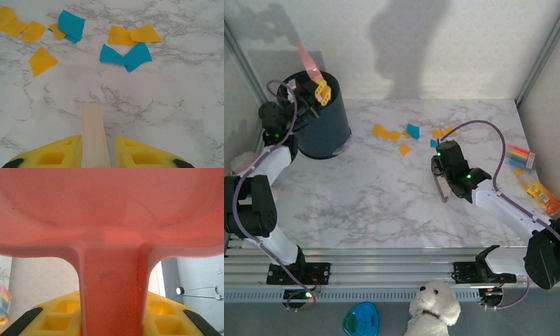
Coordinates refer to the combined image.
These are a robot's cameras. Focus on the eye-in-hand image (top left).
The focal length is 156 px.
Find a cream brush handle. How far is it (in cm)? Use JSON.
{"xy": [95, 137], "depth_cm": 8.4}
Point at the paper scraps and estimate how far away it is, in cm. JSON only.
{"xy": [124, 55], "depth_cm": 30.9}
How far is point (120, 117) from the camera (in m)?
0.257
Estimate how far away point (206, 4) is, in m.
0.380
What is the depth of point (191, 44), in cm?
32.7
